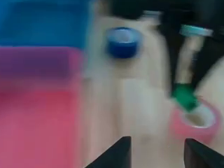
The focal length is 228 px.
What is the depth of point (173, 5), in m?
0.199
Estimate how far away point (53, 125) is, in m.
0.289
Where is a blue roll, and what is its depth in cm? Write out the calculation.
Pixel: (121, 42)
Endpoints: (106, 41), (140, 45)
Apparent size = √((140 − 106)² + (45 − 41)²) = 34 px
Physical size ≈ 5.8 cm
Depth = focal length × physical size / apparent size = 228 × 5.8 / 34 = 38.9 cm
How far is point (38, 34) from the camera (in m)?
0.407
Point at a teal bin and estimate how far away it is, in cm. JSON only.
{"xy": [17, 22], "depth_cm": 42.4}
